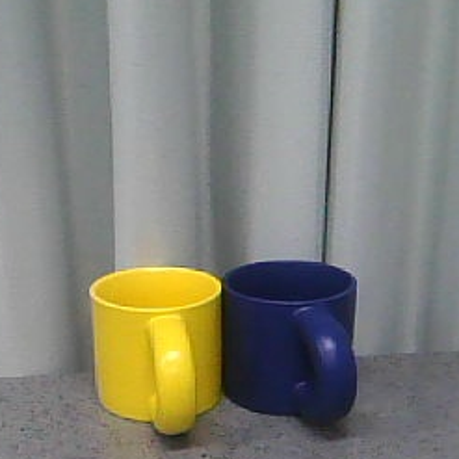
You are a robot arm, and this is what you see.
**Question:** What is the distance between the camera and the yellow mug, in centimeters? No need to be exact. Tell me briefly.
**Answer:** Maybe 57 cm.

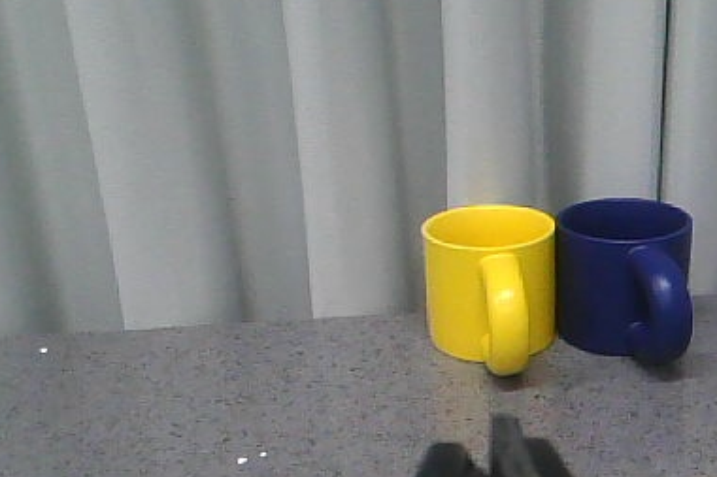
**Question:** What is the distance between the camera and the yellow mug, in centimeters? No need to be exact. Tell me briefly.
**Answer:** Maybe 57 cm.

